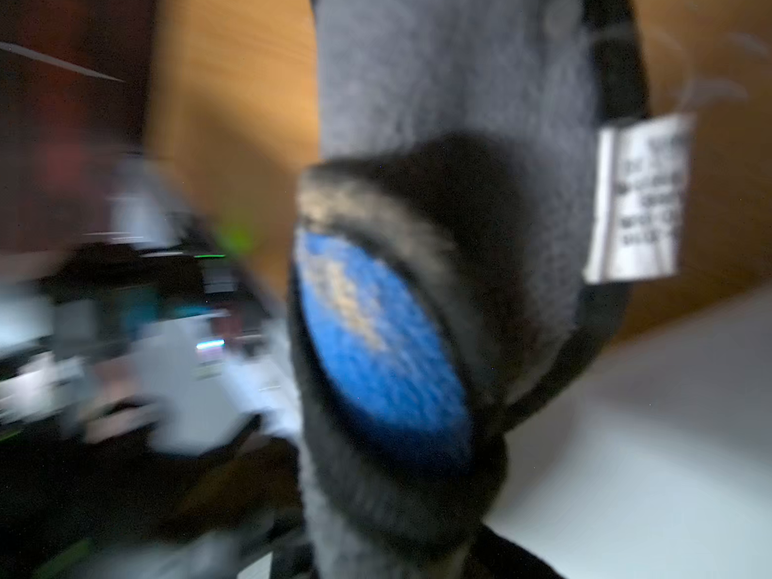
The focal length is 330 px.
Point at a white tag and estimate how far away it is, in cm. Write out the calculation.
Location: (643, 150)
Endpoints: (596, 193), (683, 204)
Span in the image = sqrt((683 - 596)^2 + (204 - 193)^2) = 88 px
Real span ≈ 1.5 cm
Distance from the camera = focal length * real span / span in the image = 330 * 1.5 / 88 = 5.6 cm
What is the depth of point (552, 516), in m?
0.183
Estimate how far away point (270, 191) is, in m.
0.318
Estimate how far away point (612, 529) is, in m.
0.167
